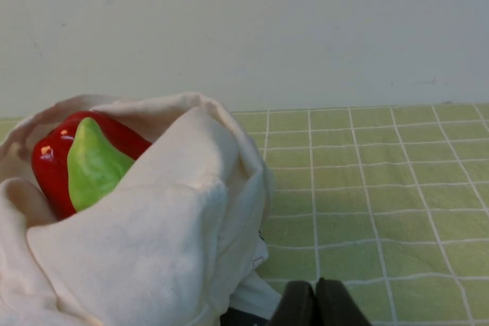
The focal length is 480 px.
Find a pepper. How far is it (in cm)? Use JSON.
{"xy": [87, 152], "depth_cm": 25.1}
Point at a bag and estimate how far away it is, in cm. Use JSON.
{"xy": [89, 293], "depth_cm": 20.1}
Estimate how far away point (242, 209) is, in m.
0.241
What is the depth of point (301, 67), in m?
0.555
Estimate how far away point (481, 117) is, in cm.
55.2
